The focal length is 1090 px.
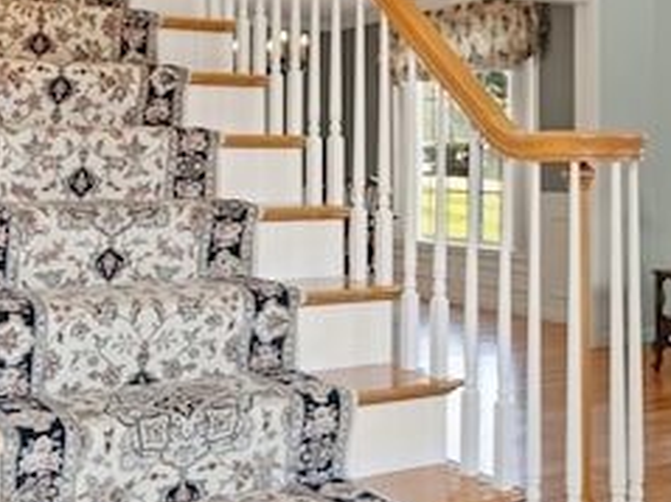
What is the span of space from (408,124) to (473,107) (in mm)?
273

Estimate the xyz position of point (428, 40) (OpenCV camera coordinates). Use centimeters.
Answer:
(21, -49, 250)

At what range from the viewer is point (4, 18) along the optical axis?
10.8 ft

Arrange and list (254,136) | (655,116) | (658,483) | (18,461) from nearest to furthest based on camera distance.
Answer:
(18,461) → (254,136) → (658,483) → (655,116)

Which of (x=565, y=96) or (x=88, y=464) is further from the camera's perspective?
(x=565, y=96)

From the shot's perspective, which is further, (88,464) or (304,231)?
(304,231)

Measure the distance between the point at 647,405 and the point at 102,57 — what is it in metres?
2.84

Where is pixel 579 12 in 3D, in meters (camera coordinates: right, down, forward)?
(1.39, -1.36, 6.17)

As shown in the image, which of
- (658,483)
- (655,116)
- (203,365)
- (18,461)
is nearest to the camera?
(18,461)

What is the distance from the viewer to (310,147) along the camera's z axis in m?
3.10

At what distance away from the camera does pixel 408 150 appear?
2.61 metres

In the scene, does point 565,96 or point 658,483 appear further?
point 565,96

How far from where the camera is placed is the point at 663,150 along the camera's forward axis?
633 cm

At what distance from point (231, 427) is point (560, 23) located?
215 inches

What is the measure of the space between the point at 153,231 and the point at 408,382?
73 cm

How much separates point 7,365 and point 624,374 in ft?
4.27

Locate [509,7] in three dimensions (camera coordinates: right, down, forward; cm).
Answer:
(116, -164, 722)

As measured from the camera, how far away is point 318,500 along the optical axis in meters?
2.28

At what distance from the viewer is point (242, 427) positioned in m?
2.33

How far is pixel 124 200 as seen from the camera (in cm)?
293

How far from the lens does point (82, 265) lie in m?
2.64

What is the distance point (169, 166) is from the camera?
3.03 m

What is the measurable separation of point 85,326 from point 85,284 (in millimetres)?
281
